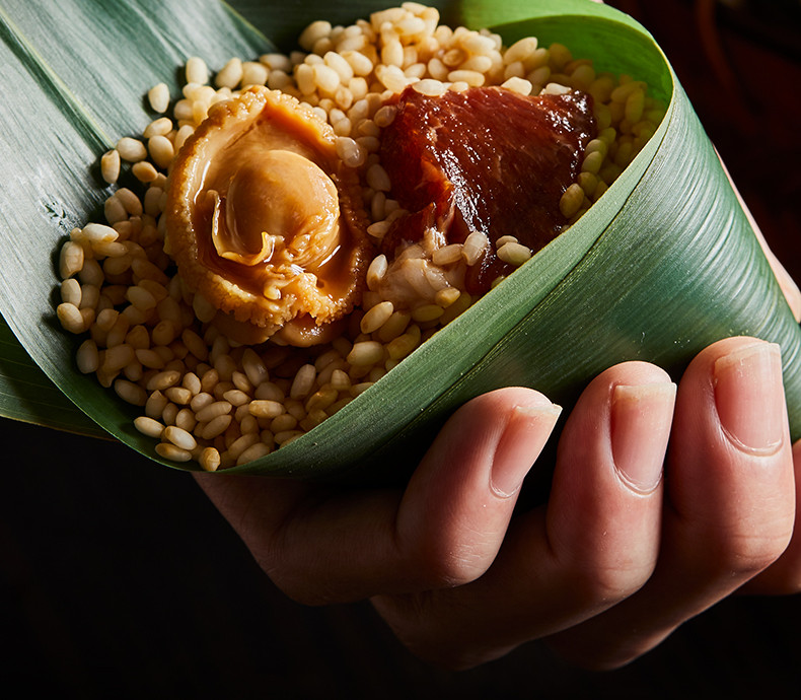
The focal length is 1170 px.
need width of the cured meat slice
A rough figure will do. -> Around 0.03 metres across.
Determine the distance from the cured meat slice at <485, 166> to the abalone muscle at <267, 221>. A rough figure will do. -> About 0.03 metres.
If I'm looking through this camera, how far away is the cured meat slice? A rough figure will do. -> Somewhere near 0.17 metres.
What does the abalone muscle measure across? A rough figure will do. -> roughly 0.03 metres
